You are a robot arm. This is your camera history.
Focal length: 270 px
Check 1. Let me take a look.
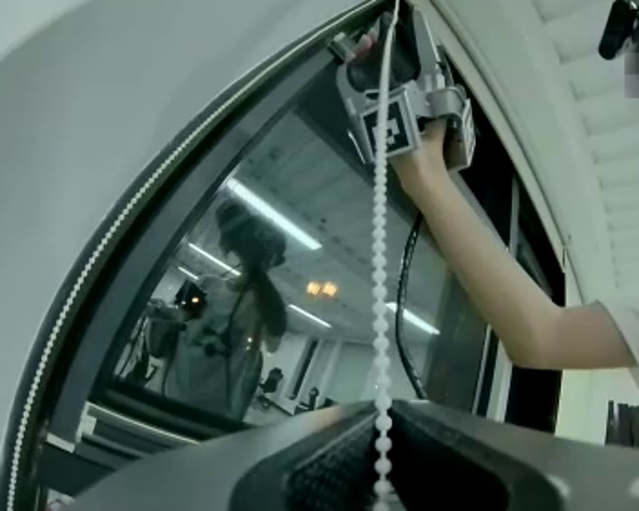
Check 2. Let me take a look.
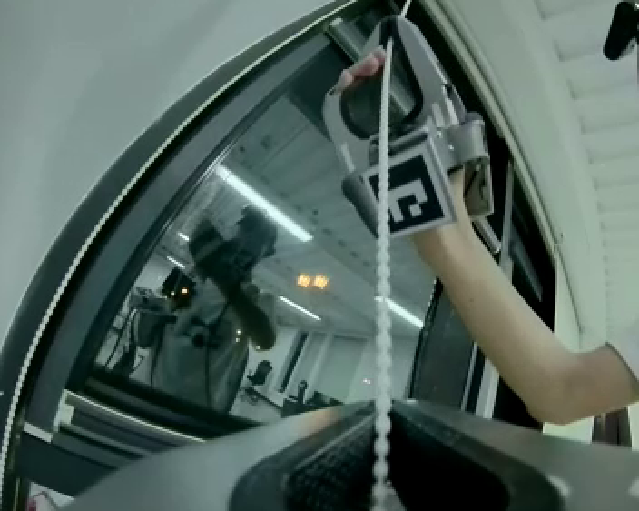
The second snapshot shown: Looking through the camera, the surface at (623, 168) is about 95.7 cm away.
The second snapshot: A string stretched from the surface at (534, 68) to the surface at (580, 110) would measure 47.1 cm.
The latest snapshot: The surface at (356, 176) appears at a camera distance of 19.1 cm.
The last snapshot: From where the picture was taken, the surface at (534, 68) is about 78.8 cm away.
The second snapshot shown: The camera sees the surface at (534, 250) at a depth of 135.2 cm.
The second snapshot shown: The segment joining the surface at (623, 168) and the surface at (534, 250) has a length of 77.7 cm.
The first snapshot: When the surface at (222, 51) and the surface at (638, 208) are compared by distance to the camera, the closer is the surface at (222, 51).
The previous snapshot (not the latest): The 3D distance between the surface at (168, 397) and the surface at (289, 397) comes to 14.7 cm.
